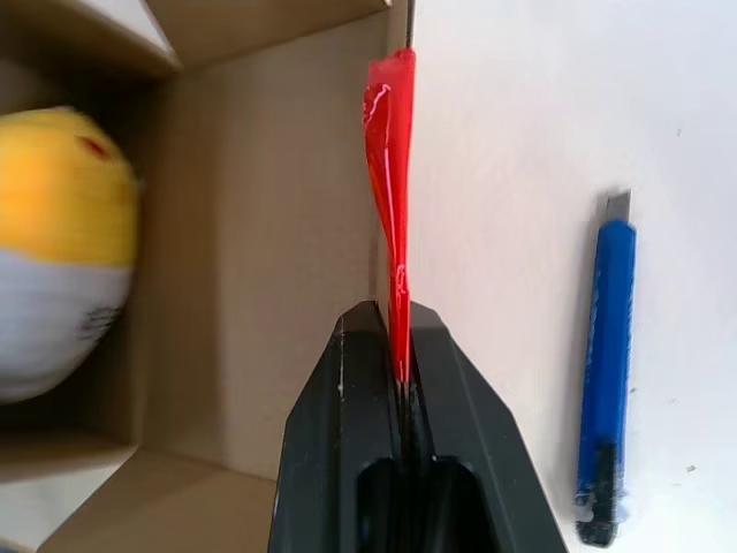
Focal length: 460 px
[INFO] nearer to lens (the spot at (59, 233) / the cutter at (605, 369)): the spot at (59, 233)
[INFO] measured depth of the red tape at (390, 196): 0.069 m
[INFO] the spot at (333, 226) range from camera: 0.149 m
[INFO] the spot at (645, 336) depth (from camera): 0.166 m
